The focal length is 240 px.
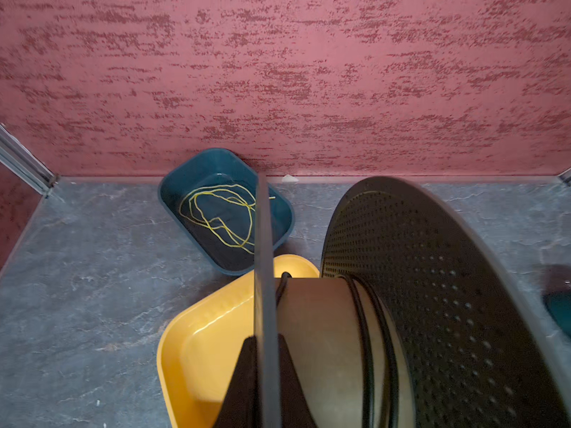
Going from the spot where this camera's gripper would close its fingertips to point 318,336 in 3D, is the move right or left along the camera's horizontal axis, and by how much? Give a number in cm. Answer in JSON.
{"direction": "right", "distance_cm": 2.4}

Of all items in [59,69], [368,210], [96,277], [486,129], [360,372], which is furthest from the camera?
[486,129]

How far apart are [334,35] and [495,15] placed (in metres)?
0.196

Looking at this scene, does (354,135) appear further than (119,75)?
Yes

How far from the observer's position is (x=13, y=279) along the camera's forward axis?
0.383 metres

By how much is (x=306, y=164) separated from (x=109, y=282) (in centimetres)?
43.2

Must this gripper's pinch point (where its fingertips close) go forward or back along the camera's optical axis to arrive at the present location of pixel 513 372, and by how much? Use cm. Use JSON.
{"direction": "back", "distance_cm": 2.7}

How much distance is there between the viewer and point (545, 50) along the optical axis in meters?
0.369

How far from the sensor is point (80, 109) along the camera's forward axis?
0.388 m

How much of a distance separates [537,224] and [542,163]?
5.89 inches

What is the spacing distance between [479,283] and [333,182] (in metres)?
0.469

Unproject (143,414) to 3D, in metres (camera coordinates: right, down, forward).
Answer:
(-0.194, 0.256, 0.314)

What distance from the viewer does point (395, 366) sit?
0.338 ft

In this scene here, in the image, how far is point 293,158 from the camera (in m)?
0.514

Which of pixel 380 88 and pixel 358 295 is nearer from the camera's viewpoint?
pixel 358 295

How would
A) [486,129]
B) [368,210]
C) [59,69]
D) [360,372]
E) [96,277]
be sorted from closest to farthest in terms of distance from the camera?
[360,372] → [368,210] → [59,69] → [96,277] → [486,129]

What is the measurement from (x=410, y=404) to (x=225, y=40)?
1.269ft

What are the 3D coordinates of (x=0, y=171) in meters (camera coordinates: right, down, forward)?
(-0.571, -0.081, 0.427)

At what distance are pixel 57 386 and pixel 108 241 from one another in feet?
0.709

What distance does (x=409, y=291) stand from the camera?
4.15 inches

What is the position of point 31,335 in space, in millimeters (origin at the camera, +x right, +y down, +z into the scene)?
(-402, 180, 345)

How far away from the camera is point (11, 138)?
0.422 m

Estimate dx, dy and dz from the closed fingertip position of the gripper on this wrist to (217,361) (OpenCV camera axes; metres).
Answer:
(-0.091, 0.153, 0.255)

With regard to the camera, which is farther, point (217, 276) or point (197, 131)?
point (197, 131)

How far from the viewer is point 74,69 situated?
334 millimetres

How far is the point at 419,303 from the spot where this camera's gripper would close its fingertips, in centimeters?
6.4

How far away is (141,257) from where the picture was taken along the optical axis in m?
0.420
